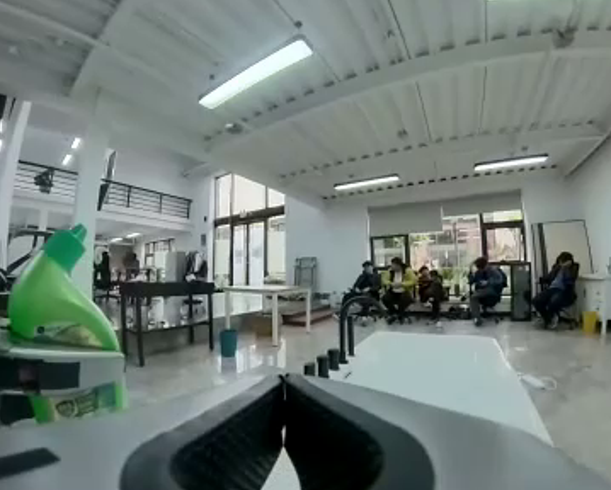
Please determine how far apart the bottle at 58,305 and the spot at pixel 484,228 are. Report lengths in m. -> 6.115 m
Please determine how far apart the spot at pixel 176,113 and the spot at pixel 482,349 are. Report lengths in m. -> 3.752 m
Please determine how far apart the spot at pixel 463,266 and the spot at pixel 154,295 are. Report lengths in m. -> 5.455 m
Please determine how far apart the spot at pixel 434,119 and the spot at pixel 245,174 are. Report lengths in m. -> 3.091 m
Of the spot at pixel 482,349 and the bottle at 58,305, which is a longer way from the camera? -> the spot at pixel 482,349
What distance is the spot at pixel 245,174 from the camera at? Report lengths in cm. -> 438.7 cm
